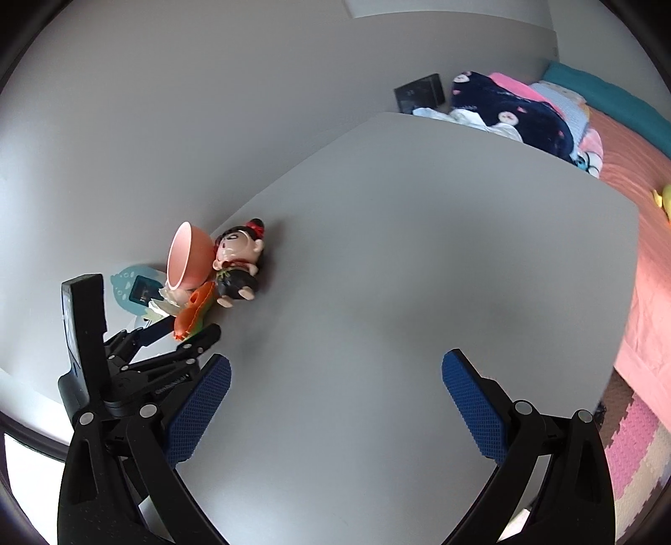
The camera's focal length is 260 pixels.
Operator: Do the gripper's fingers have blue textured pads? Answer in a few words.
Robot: Yes, both of them do
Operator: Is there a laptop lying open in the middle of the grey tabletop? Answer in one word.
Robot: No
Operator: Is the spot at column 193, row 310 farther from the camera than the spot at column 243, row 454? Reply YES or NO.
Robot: YES
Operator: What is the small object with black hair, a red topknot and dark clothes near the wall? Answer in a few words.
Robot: a doll-like figurine
